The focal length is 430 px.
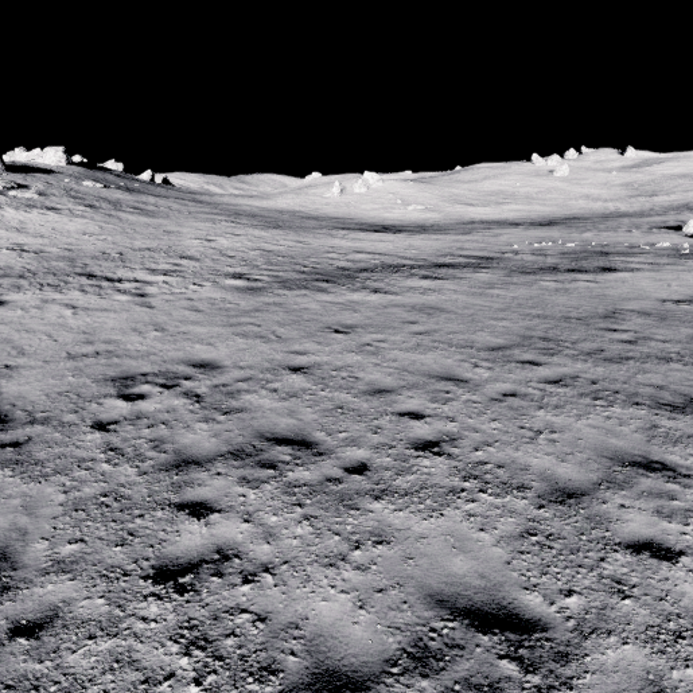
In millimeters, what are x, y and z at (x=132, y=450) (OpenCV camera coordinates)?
(-3556, 1728, 7220)

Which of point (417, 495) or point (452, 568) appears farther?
point (417, 495)

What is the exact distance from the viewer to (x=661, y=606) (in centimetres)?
443

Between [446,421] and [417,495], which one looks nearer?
[417,495]

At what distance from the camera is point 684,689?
12.1 feet

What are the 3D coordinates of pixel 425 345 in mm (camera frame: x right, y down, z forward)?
(2175, -33, 11708)

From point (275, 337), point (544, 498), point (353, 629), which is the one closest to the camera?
point (353, 629)

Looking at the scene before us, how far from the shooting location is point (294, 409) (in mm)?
8452

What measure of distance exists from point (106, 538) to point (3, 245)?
26.3m

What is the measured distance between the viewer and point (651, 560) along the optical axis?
16.3ft

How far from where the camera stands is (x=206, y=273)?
20.3 metres

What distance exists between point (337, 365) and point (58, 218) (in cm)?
3183

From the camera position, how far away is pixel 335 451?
7.12 m

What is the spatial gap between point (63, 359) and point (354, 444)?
8195 millimetres

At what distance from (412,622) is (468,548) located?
4.09 ft

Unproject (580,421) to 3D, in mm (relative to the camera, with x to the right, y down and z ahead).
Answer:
(4359, 1404, 7898)

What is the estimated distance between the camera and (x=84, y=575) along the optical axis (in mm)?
4913

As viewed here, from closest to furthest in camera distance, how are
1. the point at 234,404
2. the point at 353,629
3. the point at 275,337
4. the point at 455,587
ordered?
the point at 353,629
the point at 455,587
the point at 234,404
the point at 275,337

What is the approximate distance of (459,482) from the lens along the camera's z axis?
6344 mm

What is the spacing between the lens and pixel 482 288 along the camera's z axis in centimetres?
1778

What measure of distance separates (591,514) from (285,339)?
8.58m

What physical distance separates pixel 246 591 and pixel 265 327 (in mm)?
9249
